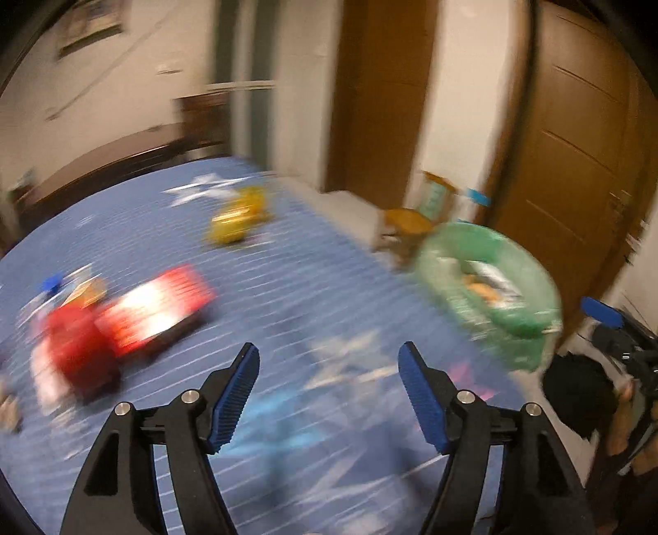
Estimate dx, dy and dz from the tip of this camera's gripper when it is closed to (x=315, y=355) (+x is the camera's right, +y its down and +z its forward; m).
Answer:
(-0.010, 0.015, 0.036)

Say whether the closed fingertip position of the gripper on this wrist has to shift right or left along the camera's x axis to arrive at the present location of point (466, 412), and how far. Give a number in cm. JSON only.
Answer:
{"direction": "right", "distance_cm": 4.3}

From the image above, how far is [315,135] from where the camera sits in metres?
1.944

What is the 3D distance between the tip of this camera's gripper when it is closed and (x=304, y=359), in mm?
41

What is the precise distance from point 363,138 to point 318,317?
197.8 centimetres

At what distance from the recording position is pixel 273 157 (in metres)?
2.363

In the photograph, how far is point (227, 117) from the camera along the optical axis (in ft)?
5.872

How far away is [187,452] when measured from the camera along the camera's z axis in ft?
0.153

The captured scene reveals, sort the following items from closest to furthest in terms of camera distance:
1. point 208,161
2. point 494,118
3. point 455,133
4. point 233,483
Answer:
point 233,483, point 208,161, point 494,118, point 455,133

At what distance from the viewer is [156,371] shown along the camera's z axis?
0.458ft

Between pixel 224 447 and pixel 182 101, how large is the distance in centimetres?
231.5

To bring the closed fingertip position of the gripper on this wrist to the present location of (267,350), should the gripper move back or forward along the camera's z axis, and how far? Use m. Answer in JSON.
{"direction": "forward", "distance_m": 0.035}

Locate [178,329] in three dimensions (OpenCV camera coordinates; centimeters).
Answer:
(-11.4, 3.5, 16.2)

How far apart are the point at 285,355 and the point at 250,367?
67 mm

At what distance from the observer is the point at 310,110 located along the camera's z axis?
1.857m

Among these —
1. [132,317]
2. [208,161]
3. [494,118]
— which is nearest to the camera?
[132,317]

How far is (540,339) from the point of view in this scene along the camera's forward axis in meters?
0.206

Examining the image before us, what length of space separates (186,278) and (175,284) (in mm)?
11

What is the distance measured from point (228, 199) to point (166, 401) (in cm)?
29.3

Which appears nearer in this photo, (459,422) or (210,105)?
(459,422)

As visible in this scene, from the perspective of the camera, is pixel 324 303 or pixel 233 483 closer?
pixel 233 483

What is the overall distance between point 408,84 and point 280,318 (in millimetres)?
1790

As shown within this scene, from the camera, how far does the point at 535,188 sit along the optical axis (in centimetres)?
96.2

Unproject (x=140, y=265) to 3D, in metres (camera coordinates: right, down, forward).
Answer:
(-0.205, -0.018, 0.214)

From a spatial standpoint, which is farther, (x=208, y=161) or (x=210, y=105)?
(x=210, y=105)

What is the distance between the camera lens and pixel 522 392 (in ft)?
0.502

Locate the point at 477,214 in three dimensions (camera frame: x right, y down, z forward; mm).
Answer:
(792, -366, 1158)
